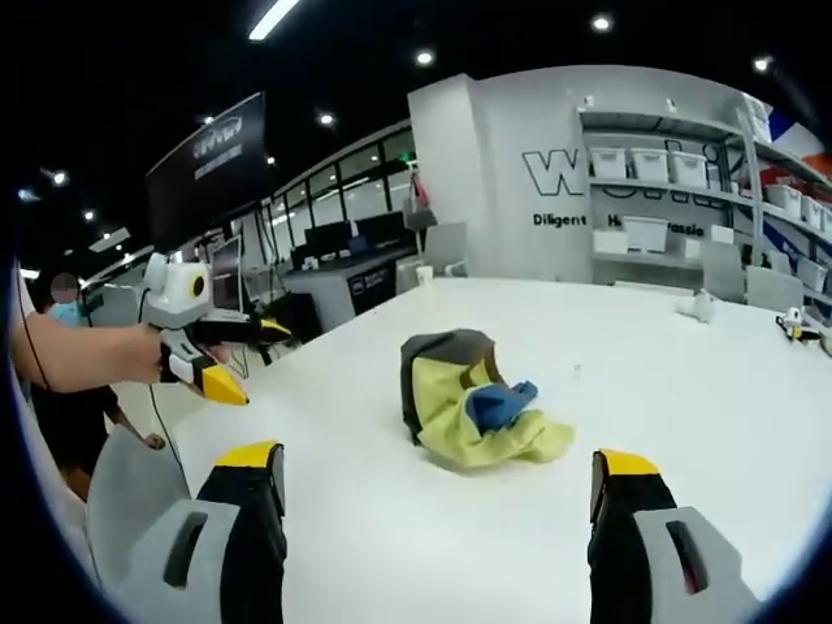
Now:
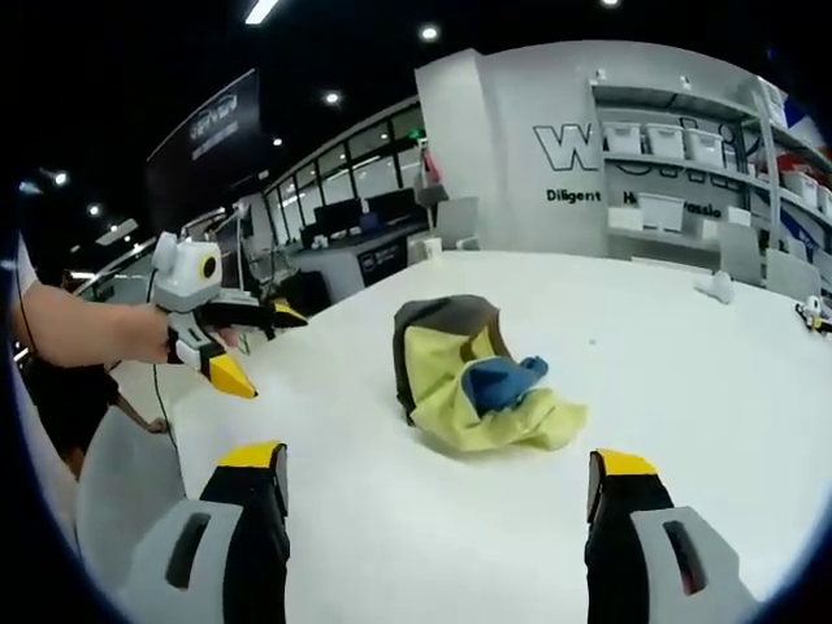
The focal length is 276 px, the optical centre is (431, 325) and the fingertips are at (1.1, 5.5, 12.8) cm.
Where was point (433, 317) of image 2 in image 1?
[438, 350]
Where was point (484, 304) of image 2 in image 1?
[482, 338]
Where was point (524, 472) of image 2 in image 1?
[520, 484]
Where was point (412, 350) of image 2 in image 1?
[419, 379]
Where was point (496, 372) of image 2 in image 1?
[495, 398]
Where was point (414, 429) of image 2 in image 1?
[420, 449]
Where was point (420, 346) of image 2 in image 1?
[426, 375]
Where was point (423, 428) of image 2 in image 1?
[429, 447]
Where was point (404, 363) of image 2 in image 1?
[411, 390]
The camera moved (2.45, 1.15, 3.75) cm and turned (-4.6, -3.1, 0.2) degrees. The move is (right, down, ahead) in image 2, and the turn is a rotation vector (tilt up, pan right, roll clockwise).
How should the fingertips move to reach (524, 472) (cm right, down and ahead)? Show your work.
Same point in image 1: (520, 484)
Lens distortion: too large to triangulate
Depth by eye ≈ 24.3 cm
Right of the camera ≈ 9.5 cm
Down from the camera ≈ 15.1 cm
Offset = (right, down, depth) - fingertips = (9.5, 15.1, 24.3) - (1.1, 5.5, 12.8) = (8.4, 9.6, 11.5) cm
Between the fingers? no
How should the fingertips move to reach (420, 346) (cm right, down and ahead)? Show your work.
Same point in image 1: (426, 375)
Lens distortion: small
Corrected for the turn = (426, 375) rotated by (4.6, 3.1, -0.2) degrees = (441, 352)
Disparity in x = 441 - 420 = 21 px
Pixels from centre = 441 - 431 = 10 px
Depth = (focal length × move right - pixels from centre × move ahead) / disparity = (276 × 2.45 - 10 × 3.75) / 21 = (676.2 - 37.5) / 21 = 638.7 / 21 = 30.4 cm
Right of the camera = (x - centre x) × depth / focal length = (420 - 431) × 30.4 / 276 = -1.2 cm
Down from the camera = (y - centre y) × depth / focal length = (346 - 325) × 30.4 / 276 = 2.3 cm
Offset = (right, down, depth) - fingertips = (-1.2, 2.3, 30.4) - (1.1, 5.5, 12.8) = (-2.3, -3.2, 17.6) cm
Between the fingers? no
